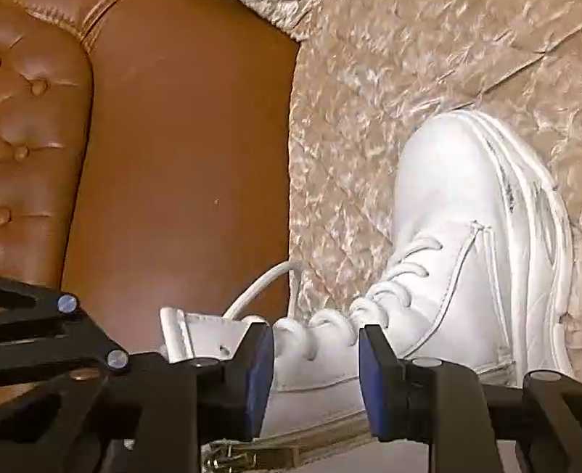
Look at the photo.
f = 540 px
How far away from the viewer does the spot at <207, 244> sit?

0.623 meters

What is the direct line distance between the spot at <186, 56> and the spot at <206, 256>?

0.282 meters

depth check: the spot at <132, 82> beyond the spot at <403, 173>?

yes

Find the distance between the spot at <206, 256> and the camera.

0.619 meters

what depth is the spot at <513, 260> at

0.280 meters

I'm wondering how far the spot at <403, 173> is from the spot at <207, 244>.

0.332 meters

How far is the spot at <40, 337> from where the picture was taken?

0.158 meters

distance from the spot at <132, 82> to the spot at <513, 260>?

0.579 meters

